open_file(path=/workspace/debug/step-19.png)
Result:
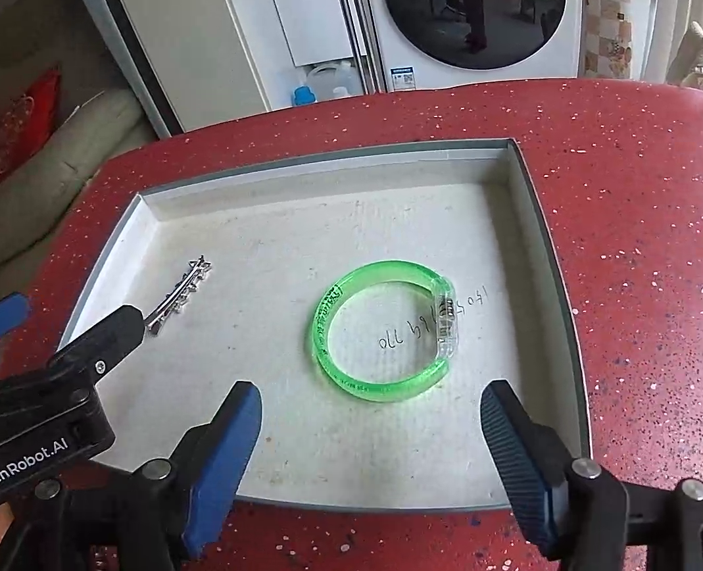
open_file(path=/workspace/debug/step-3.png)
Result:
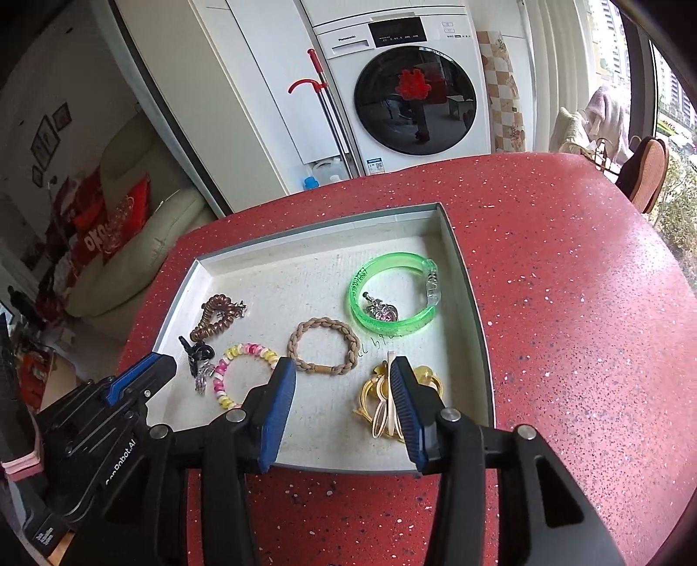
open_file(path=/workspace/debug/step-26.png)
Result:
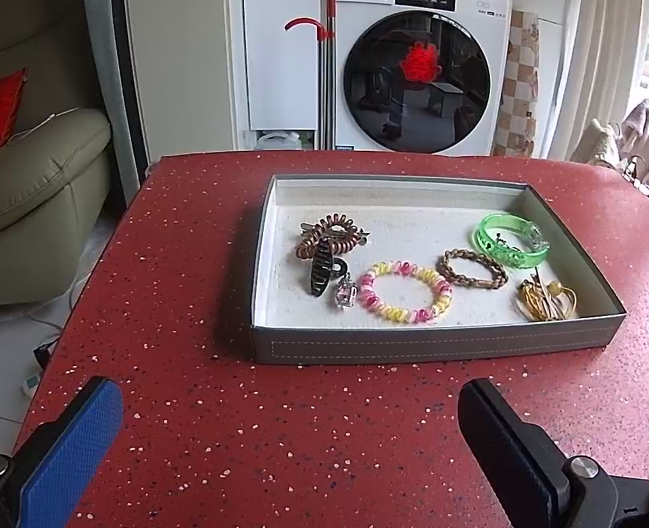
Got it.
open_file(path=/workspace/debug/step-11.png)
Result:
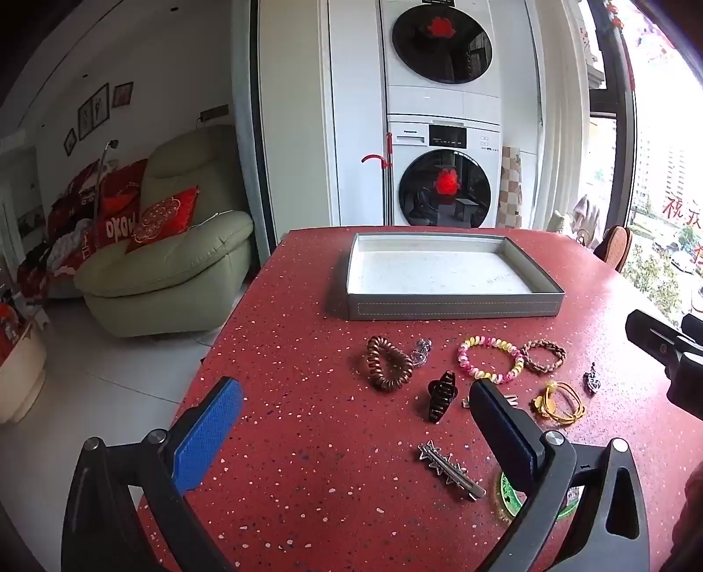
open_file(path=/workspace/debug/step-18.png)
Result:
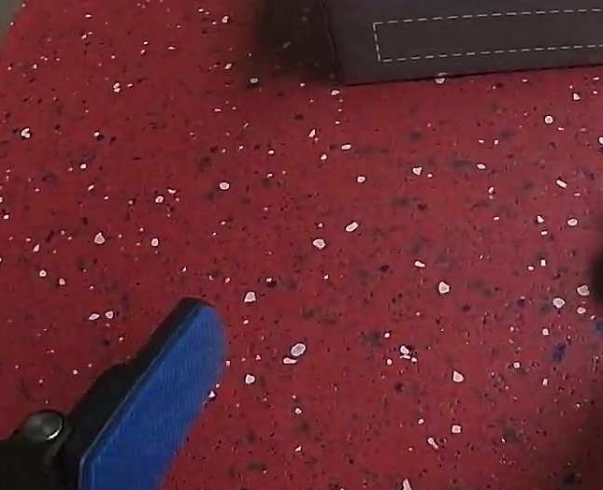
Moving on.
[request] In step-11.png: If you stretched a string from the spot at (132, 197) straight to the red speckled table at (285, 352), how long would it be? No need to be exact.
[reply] Straight line: 190 centimeters.
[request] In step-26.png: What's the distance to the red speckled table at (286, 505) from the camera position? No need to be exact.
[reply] Somewhere near 19 centimeters.
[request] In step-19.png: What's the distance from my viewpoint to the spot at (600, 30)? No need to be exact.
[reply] Around 86 centimeters.
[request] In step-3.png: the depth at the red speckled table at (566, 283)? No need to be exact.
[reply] 17 centimeters.
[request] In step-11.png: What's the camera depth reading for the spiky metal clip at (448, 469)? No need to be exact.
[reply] Roughly 16 centimeters.
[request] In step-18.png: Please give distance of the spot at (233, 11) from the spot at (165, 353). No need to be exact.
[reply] Around 14 centimeters.
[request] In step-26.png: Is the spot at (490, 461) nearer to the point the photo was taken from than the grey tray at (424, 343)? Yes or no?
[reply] Yes.
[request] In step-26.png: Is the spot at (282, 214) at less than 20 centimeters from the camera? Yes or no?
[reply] No.
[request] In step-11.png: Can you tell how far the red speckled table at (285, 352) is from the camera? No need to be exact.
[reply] The depth is 28 centimeters.
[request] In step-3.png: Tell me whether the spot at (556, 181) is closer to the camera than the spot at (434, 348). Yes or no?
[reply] No.
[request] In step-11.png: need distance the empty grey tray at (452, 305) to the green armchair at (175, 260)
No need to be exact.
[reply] Best guess: 95 centimeters.
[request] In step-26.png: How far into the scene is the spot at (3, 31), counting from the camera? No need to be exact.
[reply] It's about 94 centimeters away.
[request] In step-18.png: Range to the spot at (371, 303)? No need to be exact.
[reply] About 14 centimeters.
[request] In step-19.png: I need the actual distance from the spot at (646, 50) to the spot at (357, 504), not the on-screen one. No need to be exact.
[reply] About 144 centimeters apart.
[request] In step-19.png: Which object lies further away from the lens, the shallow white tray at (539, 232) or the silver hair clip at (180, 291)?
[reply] It's the silver hair clip.
